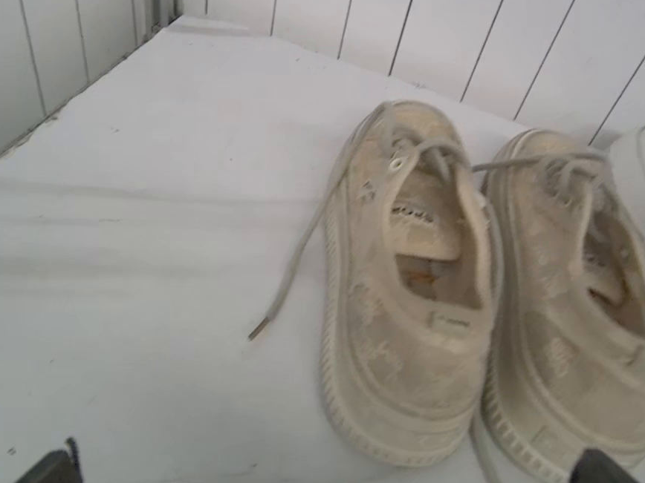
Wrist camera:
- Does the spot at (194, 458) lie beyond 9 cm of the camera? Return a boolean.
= True
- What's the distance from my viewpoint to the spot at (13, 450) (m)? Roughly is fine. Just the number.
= 0.22
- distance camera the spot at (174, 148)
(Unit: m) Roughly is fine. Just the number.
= 0.35
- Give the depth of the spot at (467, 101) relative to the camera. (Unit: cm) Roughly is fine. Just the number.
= 52
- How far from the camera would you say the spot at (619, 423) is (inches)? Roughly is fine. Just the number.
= 9
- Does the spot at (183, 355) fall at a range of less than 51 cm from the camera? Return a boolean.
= True
